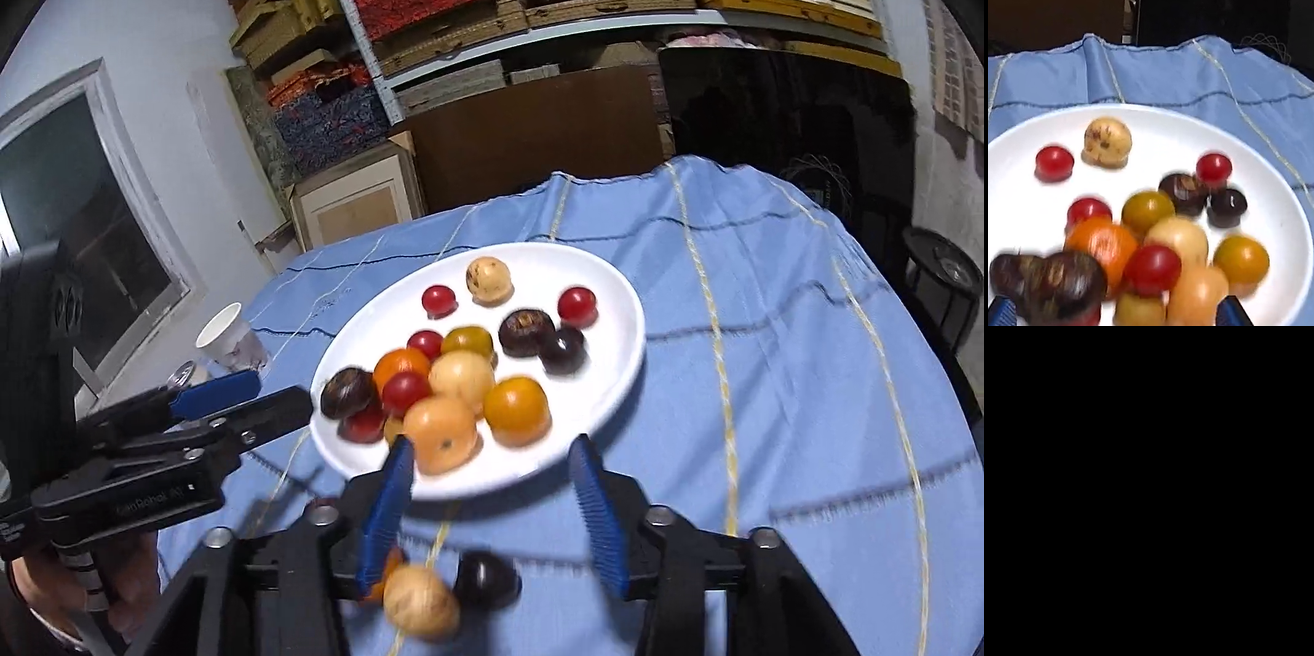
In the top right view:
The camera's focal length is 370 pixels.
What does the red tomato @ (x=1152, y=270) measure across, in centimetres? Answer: 2.7 cm.
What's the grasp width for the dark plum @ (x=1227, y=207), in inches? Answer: 1.1 in.
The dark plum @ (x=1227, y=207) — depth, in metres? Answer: 0.265 m.
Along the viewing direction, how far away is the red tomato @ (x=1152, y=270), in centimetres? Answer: 18.9 cm.
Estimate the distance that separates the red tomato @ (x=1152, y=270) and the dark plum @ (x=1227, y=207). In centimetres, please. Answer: 10.5 cm.
